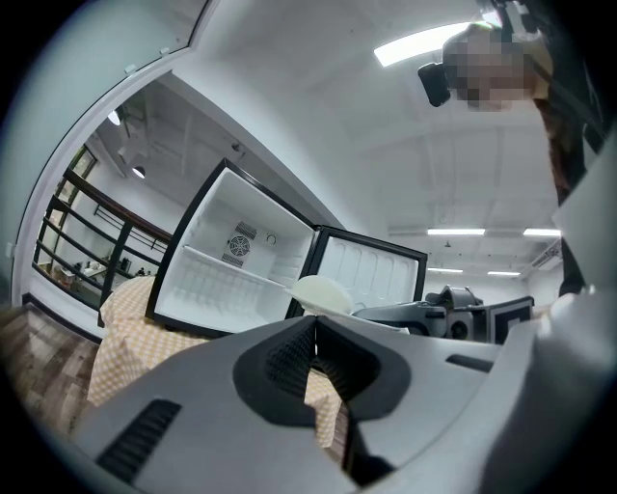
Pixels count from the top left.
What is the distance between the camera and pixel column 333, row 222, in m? 2.390 m
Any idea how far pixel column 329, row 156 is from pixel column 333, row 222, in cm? 105.8 cm
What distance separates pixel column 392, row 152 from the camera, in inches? 88.7 in
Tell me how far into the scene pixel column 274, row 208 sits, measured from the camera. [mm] 480 mm
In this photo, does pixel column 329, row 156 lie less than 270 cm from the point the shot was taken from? yep
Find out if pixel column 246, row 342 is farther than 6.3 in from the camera nope
